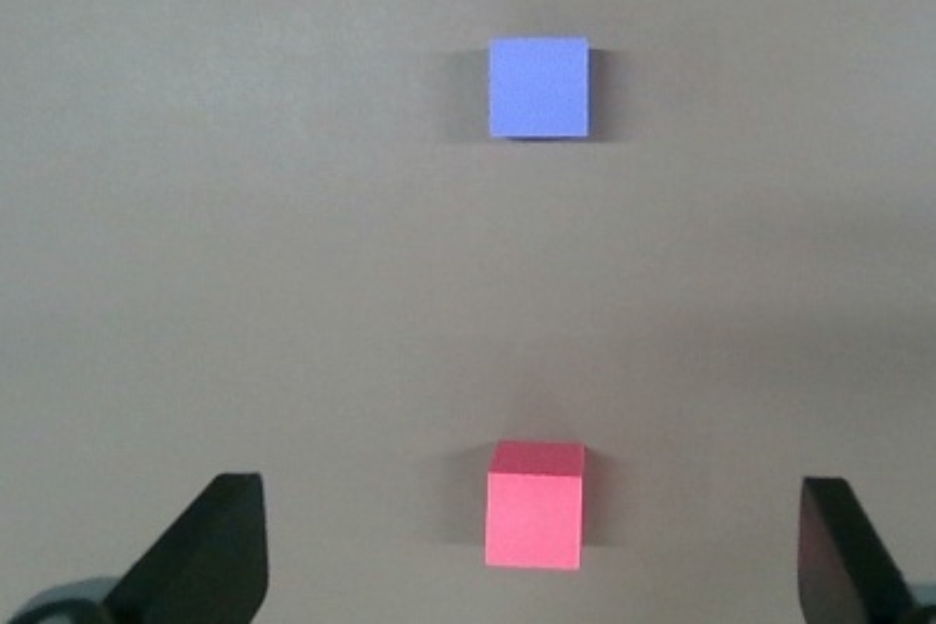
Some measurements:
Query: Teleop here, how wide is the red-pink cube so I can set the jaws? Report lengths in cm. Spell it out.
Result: Six centimetres
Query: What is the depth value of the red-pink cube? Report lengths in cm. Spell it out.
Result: Fifty-eight centimetres
